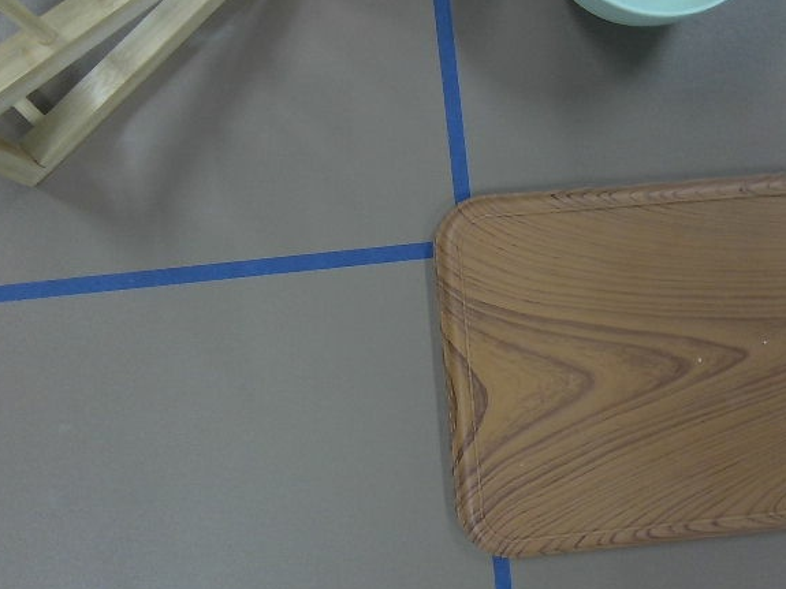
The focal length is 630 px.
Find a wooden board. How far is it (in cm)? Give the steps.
Pixel: (639, 334)
Edge pixels: (633, 189), (659, 540)
Apparent span = sqrt((659 - 633)**2 + (540 - 189)**2) = 352 px
Real span ~ 21.1 cm
Depth = focal length * real span / apparent span = 630 * 21.1 / 352 = 37.8 cm
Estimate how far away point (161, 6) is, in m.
0.37
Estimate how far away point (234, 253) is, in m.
0.39
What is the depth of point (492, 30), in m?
0.40
